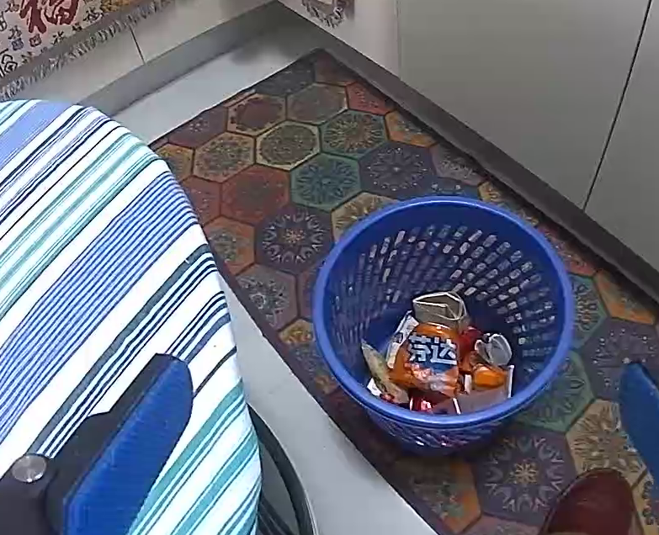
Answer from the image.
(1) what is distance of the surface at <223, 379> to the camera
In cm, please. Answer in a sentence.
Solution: In camera coordinates, the surface at <223, 379> has a depth of 25.1 centimeters.
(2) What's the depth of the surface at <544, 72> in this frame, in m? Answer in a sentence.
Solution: Looking through the camera, the surface at <544, 72> is about 0.599 meters away.
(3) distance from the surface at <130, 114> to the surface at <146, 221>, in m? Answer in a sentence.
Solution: The distance from the surface at <130, 114> to the surface at <146, 221> is 0.934 meters.
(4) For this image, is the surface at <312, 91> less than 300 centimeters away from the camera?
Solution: yes
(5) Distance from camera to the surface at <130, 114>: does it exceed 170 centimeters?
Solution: no
